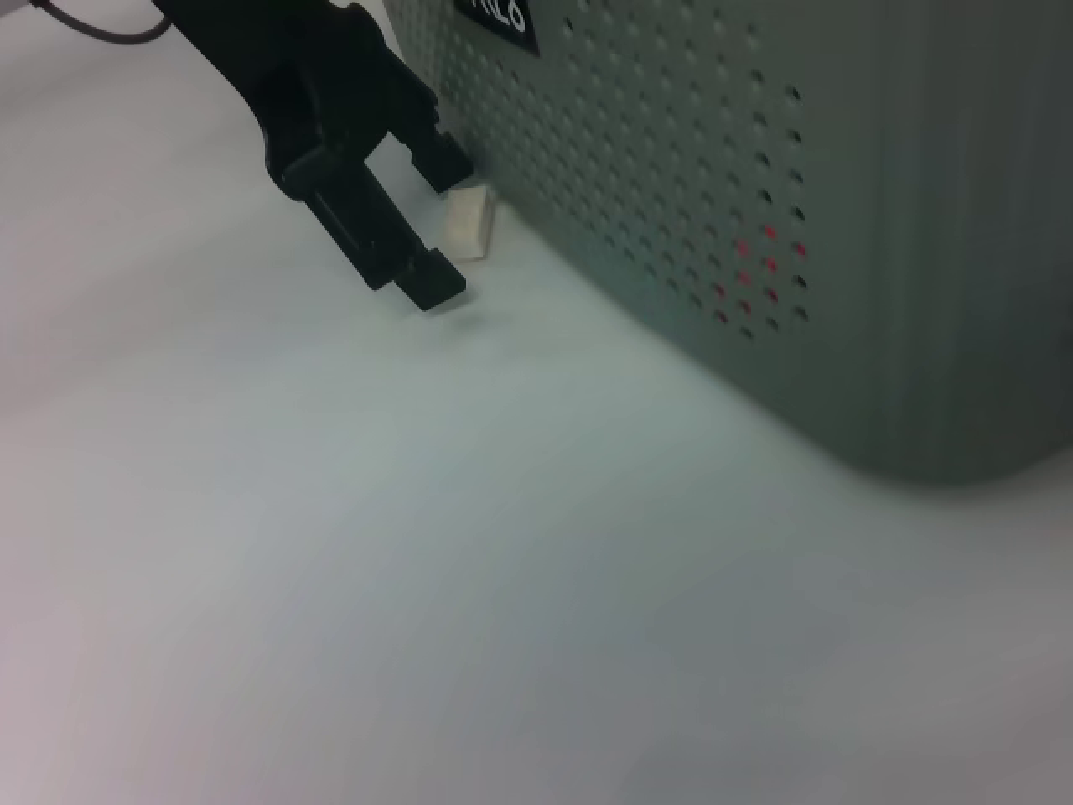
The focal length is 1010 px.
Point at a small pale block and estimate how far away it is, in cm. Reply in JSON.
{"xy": [471, 222], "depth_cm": 38.9}
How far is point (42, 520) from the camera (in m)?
0.35
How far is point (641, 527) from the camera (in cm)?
29.5
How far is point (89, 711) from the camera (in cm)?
29.6
